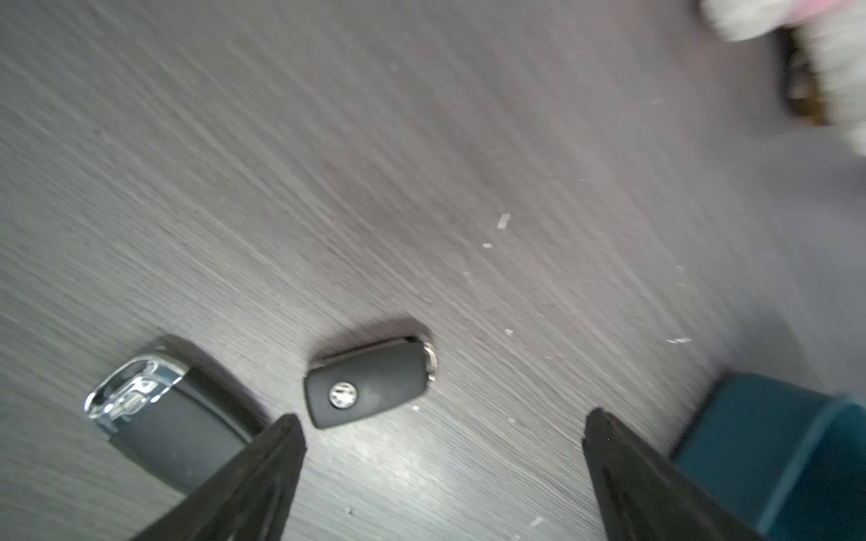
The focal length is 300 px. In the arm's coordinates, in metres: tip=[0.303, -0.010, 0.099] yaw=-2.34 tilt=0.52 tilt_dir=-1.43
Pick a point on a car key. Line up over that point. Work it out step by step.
Car key: at (370, 382)
Going straight down, the gripper lands at: (395, 355)
Error right in the picture ≈ -0.014 m
Error up in the picture ≈ -0.012 m
Picture right, in the arm's axes = (cos(yaw), sin(yaw)) = (cos(-2.34), sin(-2.34)) = (-0.696, -0.718)
Picture up, in the arm's axes = (-sin(yaw), cos(yaw)) = (0.718, -0.696)
Move = error right × picture right + error up × picture up = -0.014 × (-0.696, -0.718) + (-0.012) × (0.718, -0.696) = (0.001, 0.018) m
Goal = tip + move = (0.303, -0.010) + (0.001, 0.018) = (0.304, 0.008) m
Length of the move = √(0.001² + 0.018²) = 0.018 m
Lined up already (within 0.02 m)? 0.018 < 0.02, so yes
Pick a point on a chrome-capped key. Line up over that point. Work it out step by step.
Chrome-capped key: at (154, 407)
Going straight down, the gripper lands at: (395, 355)
Error right in the picture ≈ -0.106 m
Error up in the picture ≈ -0.010 m
Picture right, in the arm's axes = (cos(yaw), sin(yaw)) = (cos(-2.34), sin(-2.34)) = (-0.696, -0.718)
Picture up, in the arm's axes = (-sin(yaw), cos(yaw)) = (0.718, -0.696)
Move = error right × picture right + error up × picture up = -0.106 × (-0.696, -0.718) + (-0.010) × (0.718, -0.696) = (0.067, 0.083) m
Goal = tip + move = (0.303, -0.010) + (0.067, 0.083) = (0.370, 0.073) m
Length of the move = √(0.067² + 0.083²) = 0.107 m
Lined up already (within 0.02 m)? 0.107 ≥ 0.02, so no
